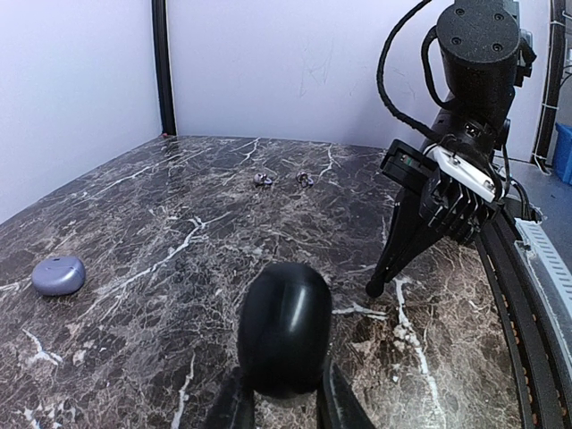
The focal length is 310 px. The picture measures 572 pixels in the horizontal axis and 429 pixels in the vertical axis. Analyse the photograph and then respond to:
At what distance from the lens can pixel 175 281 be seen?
0.278 m

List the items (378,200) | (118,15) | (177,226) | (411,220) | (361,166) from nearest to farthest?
(411,220), (177,226), (378,200), (361,166), (118,15)

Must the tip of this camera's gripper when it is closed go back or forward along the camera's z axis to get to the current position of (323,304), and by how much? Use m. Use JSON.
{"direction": "back", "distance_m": 0.019}

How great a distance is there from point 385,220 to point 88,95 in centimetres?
65.4

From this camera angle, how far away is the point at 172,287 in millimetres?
270

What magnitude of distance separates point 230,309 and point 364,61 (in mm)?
612

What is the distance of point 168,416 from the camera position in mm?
159

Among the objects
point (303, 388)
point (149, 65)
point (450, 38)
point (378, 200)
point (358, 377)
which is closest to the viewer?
point (303, 388)

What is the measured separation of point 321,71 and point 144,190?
477 millimetres

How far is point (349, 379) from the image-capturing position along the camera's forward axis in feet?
0.606

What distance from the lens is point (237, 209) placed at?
0.400m

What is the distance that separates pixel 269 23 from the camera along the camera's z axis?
2.099 ft

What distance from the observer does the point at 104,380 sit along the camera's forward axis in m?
0.177

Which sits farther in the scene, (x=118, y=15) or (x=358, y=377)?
(x=118, y=15)

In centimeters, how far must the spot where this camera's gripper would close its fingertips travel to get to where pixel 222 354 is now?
13.1

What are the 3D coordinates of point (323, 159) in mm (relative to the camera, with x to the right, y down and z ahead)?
(85, -105, 565)

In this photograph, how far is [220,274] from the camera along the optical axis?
0.939 feet

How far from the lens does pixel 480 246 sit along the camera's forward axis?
0.310m

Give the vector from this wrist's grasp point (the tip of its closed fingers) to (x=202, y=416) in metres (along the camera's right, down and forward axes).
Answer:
(-0.051, 0.072, 0.069)

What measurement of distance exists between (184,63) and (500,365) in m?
0.906

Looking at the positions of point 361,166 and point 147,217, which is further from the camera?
point 361,166

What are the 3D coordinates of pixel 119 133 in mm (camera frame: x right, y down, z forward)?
(-399, -206, 679)

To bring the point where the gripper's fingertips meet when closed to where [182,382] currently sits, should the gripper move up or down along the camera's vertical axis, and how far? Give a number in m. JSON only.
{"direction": "down", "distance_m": 0.061}

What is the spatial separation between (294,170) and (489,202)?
0.400 metres

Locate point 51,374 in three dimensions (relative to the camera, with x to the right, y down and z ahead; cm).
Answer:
(-17.8, 12.5, 17.1)

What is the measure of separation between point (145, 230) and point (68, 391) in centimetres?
22.7

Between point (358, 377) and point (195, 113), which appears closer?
point (358, 377)
